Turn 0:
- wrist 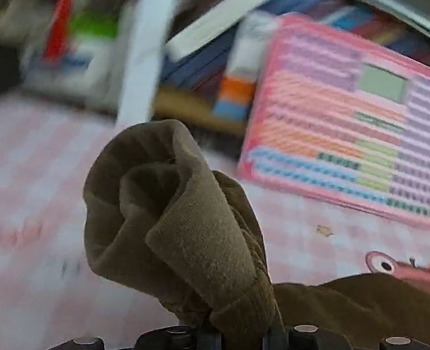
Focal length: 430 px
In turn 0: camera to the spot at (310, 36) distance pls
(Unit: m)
~0.506 meters
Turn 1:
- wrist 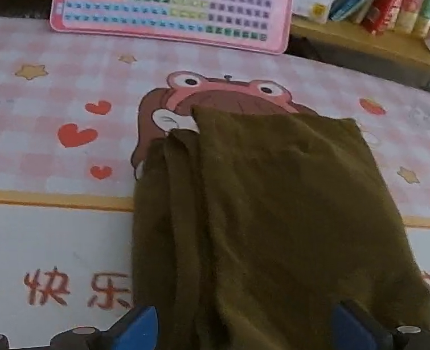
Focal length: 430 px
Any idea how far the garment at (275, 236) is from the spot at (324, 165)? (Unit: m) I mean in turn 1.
~0.070 meters
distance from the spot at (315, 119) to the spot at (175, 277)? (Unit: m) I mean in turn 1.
~0.176 meters
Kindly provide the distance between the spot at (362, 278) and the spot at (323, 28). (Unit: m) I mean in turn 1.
~0.479 meters
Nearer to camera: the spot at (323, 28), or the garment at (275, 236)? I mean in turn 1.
the garment at (275, 236)
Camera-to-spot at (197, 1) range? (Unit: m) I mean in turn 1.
~0.518 meters
